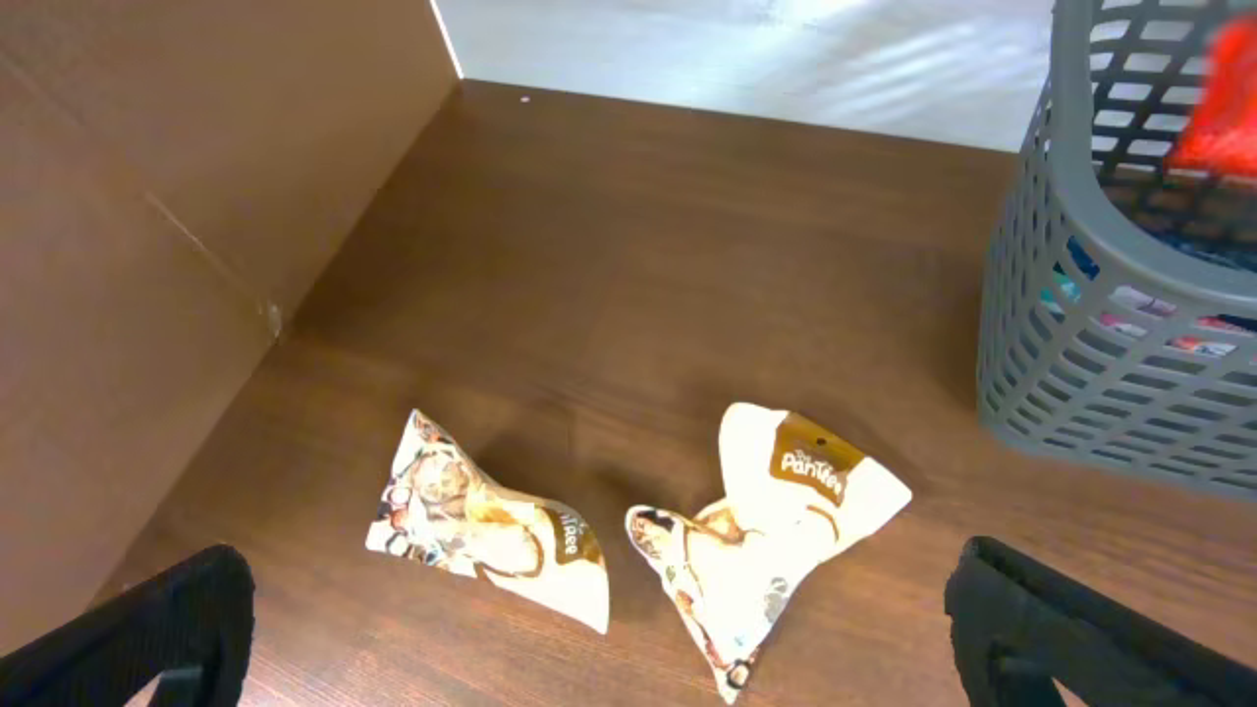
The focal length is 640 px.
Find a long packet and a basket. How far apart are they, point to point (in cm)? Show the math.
Long packet: pixel (814, 493), depth ≈ 47.0 cm
Basket: pixel (1102, 409), depth ≈ 39.7 cm
Offset across the image ≈ 17.5 cm
Depth offset = 47.0 - 39.7 = 7.3 cm
Distance = sqrt(offset across the image^2 + depth offset^2) = sqrt(17.5^2 + 7.3^2) = 19.0 cm
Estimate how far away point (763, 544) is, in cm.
47.1
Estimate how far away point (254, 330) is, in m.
0.641
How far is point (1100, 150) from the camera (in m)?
0.512
